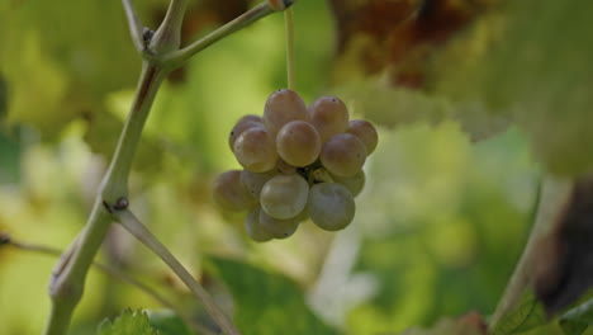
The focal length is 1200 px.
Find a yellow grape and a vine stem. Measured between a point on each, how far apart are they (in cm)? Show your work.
Yellow grape: at (298, 144), depth ≈ 36.1 cm
Vine stem: at (290, 48), depth ≈ 39.3 cm
Offset across the image ≈ 3.2 cm
Depth offset = 39.3 − 36.1 = 3.2 cm
Total distance = √(offset across the image² + depth offset²) = √(3.2² + 3.2²) = 4.5 cm
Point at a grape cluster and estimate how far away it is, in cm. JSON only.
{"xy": [295, 165], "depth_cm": 36.8}
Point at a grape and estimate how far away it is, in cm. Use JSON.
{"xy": [331, 206], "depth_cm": 36.6}
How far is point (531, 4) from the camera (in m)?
0.364
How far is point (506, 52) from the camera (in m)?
0.376
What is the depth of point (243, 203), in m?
0.391
